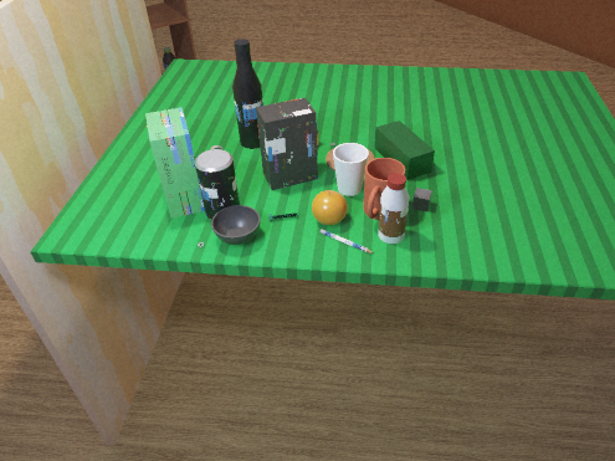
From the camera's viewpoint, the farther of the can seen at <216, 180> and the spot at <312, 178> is the spot at <312, 178>.
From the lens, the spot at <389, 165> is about 93.6 centimetres away.
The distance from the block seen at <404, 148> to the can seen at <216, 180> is 38.2 centimetres.
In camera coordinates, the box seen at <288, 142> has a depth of 95.5 centimetres.
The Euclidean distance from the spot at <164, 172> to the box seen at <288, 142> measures 23.0 centimetres.
